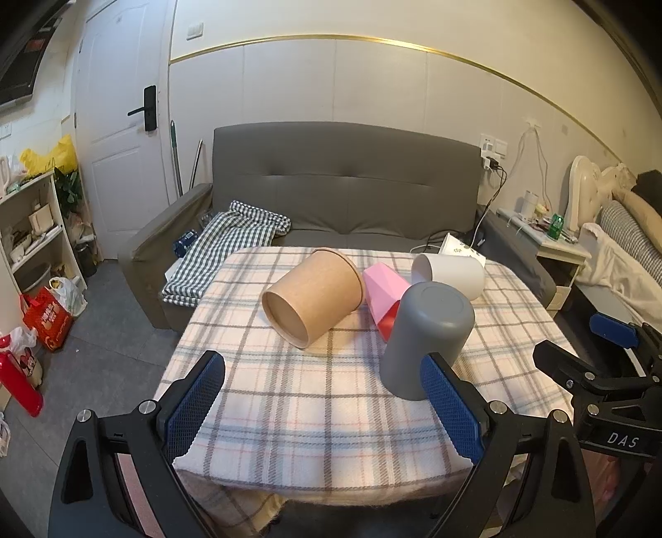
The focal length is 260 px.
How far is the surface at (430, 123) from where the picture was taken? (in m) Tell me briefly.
0.877 metres.

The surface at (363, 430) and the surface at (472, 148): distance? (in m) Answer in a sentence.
They're about 1.123 metres apart.

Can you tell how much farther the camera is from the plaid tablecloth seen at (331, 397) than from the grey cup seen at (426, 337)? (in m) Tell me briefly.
About 0.047 metres further away.

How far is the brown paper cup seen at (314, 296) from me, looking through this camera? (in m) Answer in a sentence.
The brown paper cup seen at (314, 296) sits about 0.250 metres away.

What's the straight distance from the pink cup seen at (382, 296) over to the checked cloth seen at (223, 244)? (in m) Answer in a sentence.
My estimate is 0.662 metres.

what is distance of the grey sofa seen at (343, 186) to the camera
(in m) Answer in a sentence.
It's about 0.953 metres away.

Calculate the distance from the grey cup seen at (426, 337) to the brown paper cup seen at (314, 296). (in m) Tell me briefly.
Approximately 0.115 metres.

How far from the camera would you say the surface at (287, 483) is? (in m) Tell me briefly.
Depth: 0.155 metres.

